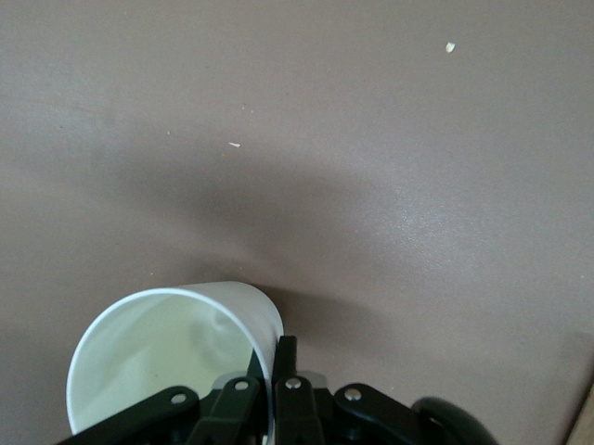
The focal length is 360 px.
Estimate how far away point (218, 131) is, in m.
0.199
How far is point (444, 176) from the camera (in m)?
0.191
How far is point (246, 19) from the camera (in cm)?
19.5
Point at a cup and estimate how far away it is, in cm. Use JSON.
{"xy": [160, 338], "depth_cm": 18.7}
